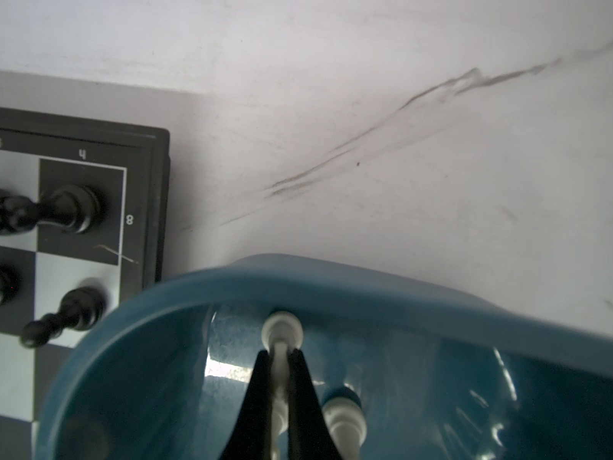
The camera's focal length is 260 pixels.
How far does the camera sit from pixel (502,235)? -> Approx. 116 millimeters.
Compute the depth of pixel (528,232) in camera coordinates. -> Approx. 116 millimeters.
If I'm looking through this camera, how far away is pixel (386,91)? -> Approx. 107 millimeters.
